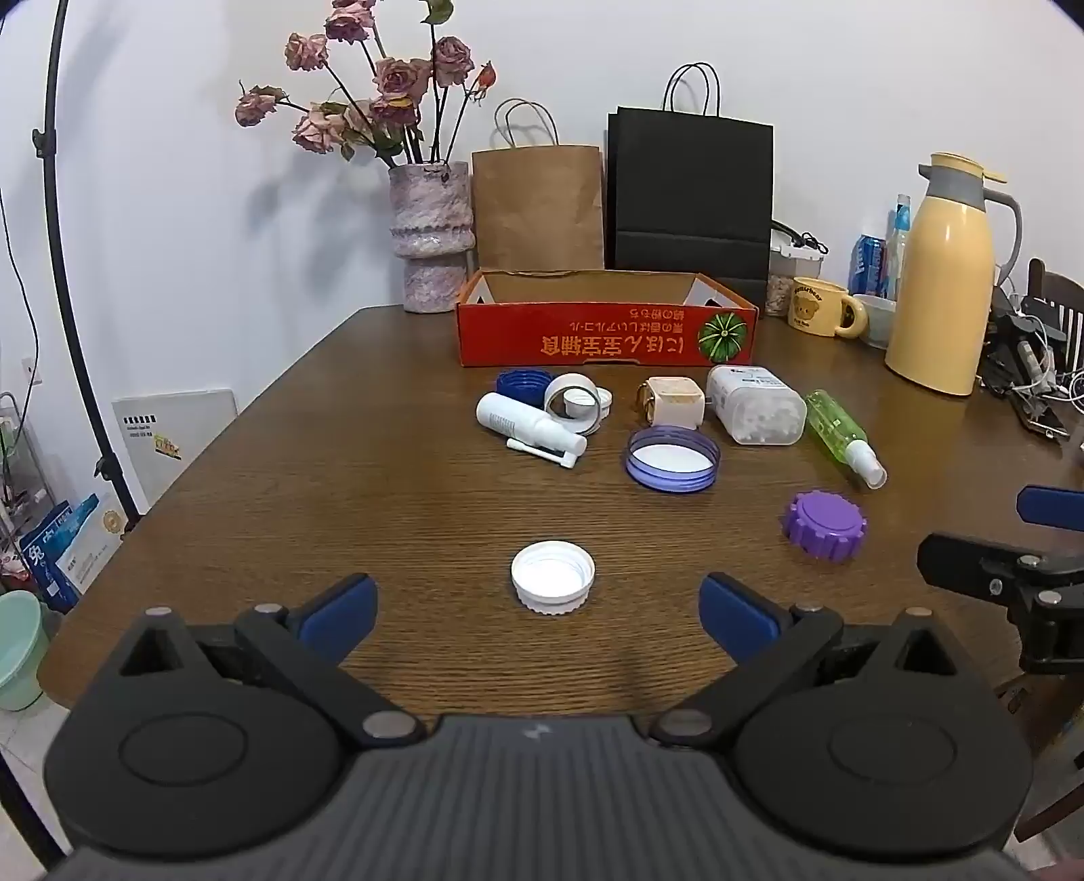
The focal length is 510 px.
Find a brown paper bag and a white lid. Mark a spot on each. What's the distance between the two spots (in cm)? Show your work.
Brown paper bag: at (536, 197), depth ~ 72.5 cm
White lid: at (551, 573), depth ~ 24.4 cm
Offset in the image plane ~ 46.0 cm
Depth offset = 72.5 - 24.4 = 48.1 cm
Straight-line distance = sqrt(offset in the image plane**2 + depth offset**2) = sqrt(46.0**2 + 48.1**2) = 66.6 cm
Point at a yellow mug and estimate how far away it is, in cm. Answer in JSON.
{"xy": [818, 304], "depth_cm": 66.7}
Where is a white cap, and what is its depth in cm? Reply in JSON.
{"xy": [860, 454], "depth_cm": 32.5}
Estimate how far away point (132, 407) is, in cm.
94.6
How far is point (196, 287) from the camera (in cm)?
83.1
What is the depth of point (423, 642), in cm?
22.5
